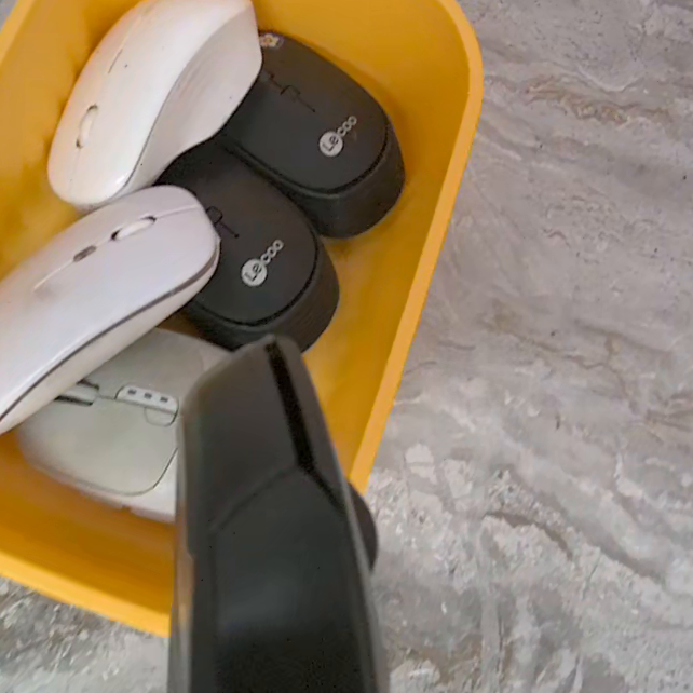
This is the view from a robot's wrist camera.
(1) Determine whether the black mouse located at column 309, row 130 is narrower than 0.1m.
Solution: Yes.
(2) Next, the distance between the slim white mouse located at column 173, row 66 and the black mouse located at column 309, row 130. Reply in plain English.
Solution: Straight-line distance, the slim white mouse located at column 173, row 66 to the black mouse located at column 309, row 130: 0.058m.
